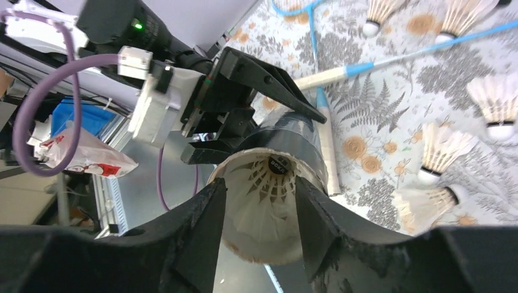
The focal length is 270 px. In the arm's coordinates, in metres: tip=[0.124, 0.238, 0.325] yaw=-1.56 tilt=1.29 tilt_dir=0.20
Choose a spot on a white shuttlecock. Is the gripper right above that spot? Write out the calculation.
White shuttlecock: pixel (492, 90)
Spot straight below the gripper: (287, 191)
Error right in the picture ≈ 0.166 m
Error up in the picture ≈ 0.148 m
Picture right, in the arm's axes = (cos(yaw), sin(yaw)) = (cos(-1.56), sin(-1.56)) = (0.011, -1.000)
Picture up, in the arm's axes = (-sin(yaw), cos(yaw)) = (1.000, 0.011)
Move = error right × picture right + error up × picture up = 0.166 × (0.011, -1.000) + 0.148 × (1.000, 0.011) = (0.150, -0.164) m
Target = tip + move = (0.124, 0.238) + (0.150, -0.164) = (0.274, 0.074) m
Length of the move = √(0.150² + (-0.164)²) = 0.222 m
Lined up (within 0.02 m)? 0.222 ≥ 0.02, so no
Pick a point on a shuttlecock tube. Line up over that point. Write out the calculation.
Shuttlecock tube: pixel (284, 141)
Spot straight below the gripper: (287, 191)
Error right in the picture ≈ 0.016 m
Error up in the picture ≈ 0.021 m
Picture right, in the arm's axes = (cos(yaw), sin(yaw)) = (cos(-1.56), sin(-1.56)) = (0.011, -1.000)
Picture up, in the arm's axes = (-sin(yaw), cos(yaw)) = (1.000, 0.011)
Move = error right × picture right + error up × picture up = 0.016 × (0.011, -1.000) + 0.021 × (1.000, 0.011) = (0.021, -0.016) m
Target = tip + move = (0.124, 0.238) + (0.021, -0.016) = (0.145, 0.222) m
Length of the move = √(0.021² + (-0.016)²) = 0.026 m
Lined up already (within 0.02 m)? 0.026 ≥ 0.02, so no
